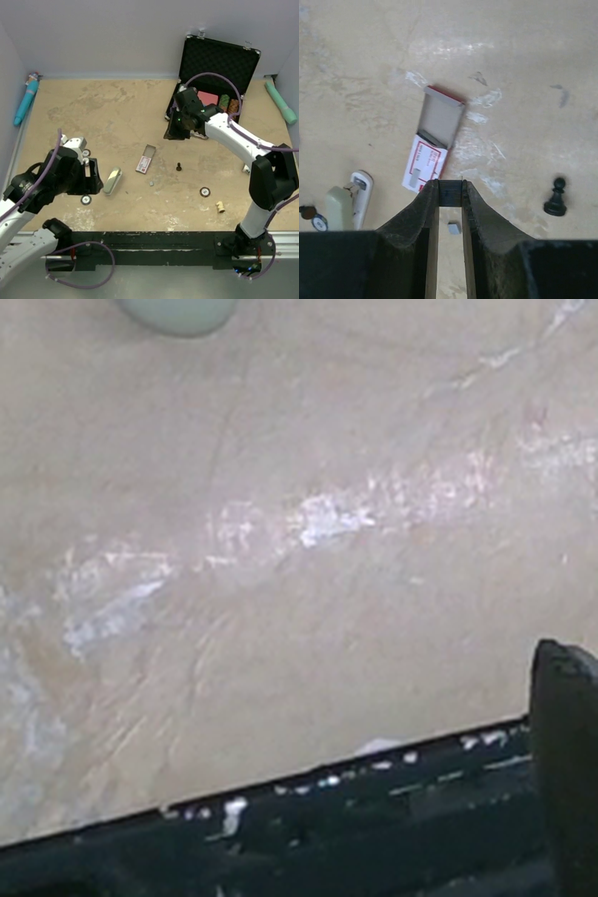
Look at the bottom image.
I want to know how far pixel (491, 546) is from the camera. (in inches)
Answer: approximately 13.5 in
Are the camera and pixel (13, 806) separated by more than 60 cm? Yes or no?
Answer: no
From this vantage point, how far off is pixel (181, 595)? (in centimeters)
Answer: approximately 32.0 cm
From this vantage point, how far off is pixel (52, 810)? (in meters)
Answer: approximately 0.328 m
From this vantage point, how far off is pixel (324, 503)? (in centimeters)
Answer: approximately 32.4 cm
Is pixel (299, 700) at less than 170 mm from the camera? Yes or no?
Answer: no
